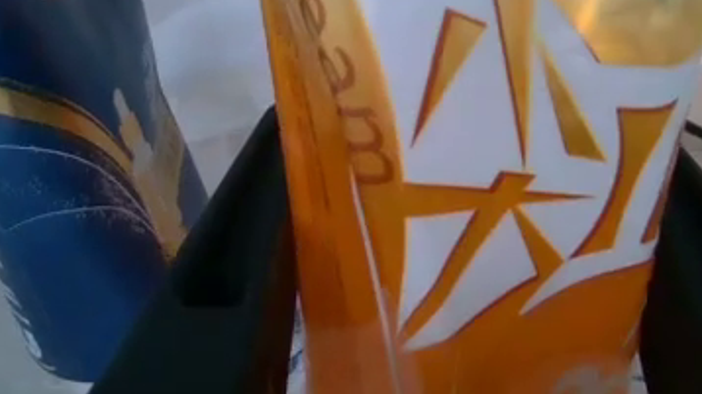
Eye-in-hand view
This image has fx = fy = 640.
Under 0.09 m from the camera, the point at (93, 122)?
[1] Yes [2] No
2

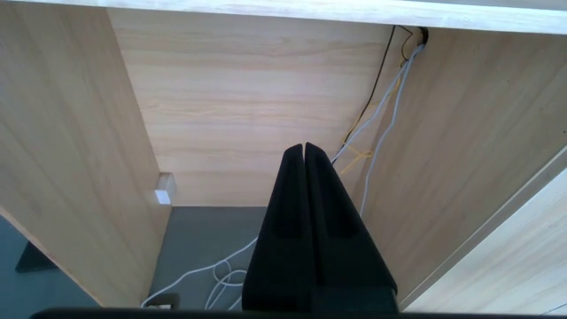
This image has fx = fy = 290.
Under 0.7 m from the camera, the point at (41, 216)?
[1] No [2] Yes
2

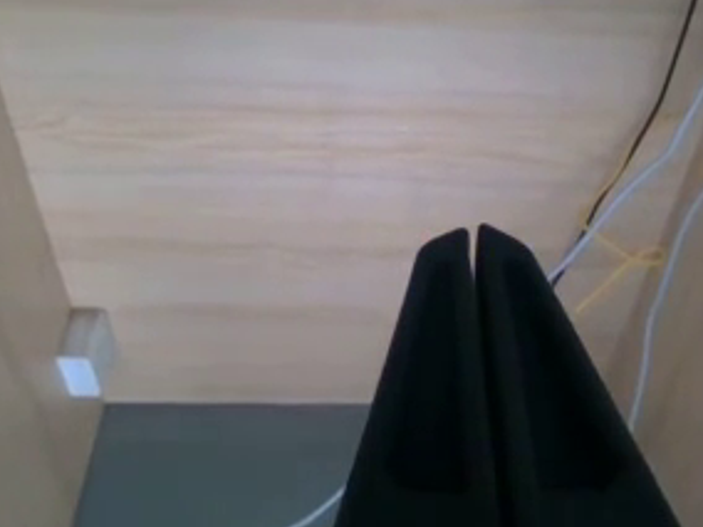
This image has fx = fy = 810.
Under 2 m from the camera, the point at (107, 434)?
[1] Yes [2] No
1

